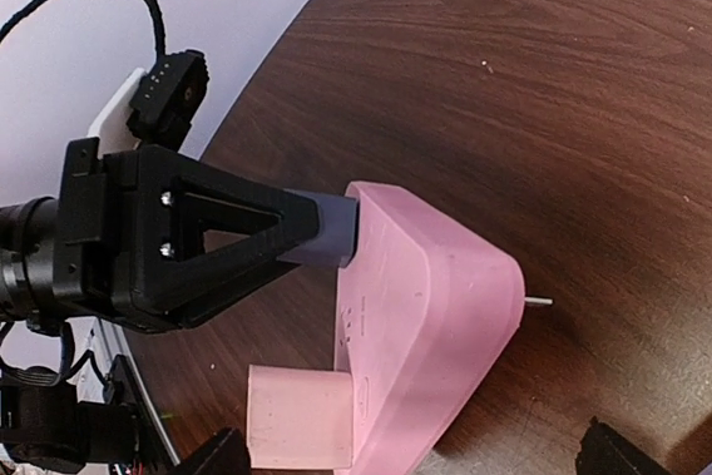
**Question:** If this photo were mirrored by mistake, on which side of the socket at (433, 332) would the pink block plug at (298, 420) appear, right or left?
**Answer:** right

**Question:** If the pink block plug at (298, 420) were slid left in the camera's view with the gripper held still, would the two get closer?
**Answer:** no

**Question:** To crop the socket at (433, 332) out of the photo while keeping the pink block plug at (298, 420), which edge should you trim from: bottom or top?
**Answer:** top

